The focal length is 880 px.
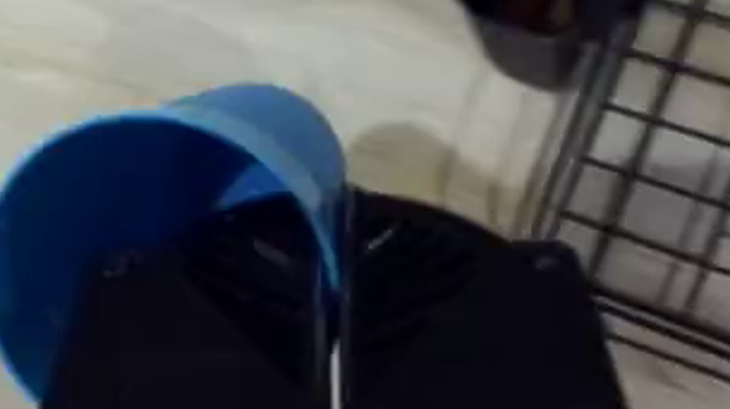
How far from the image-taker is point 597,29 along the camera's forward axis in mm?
350

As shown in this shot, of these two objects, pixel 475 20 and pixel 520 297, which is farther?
pixel 475 20

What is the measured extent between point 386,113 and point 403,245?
0.277 metres

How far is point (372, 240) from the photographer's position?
0.547 feet

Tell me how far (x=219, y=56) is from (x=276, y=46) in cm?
3.1

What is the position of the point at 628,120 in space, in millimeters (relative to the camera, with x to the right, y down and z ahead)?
(125, -41, 423)

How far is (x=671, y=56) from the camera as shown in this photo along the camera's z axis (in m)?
0.422

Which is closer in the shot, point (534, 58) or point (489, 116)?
point (534, 58)

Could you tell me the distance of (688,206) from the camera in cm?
41.7

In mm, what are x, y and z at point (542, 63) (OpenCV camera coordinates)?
(70, -56, 347)

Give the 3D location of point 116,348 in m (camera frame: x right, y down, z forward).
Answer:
(-0.040, 0.023, 0.139)

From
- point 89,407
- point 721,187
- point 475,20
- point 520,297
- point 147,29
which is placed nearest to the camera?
point 89,407

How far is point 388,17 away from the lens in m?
0.440

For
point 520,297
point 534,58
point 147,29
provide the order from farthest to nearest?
point 147,29
point 534,58
point 520,297

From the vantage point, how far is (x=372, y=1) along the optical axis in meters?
0.441

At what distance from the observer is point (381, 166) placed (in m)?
0.435

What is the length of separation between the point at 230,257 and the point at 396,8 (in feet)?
0.992

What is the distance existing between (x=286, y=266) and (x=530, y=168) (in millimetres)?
284

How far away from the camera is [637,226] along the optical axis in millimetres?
420

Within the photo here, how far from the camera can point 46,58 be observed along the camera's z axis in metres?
0.461

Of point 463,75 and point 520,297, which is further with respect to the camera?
point 463,75

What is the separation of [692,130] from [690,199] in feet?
0.107

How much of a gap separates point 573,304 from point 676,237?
29.1 cm
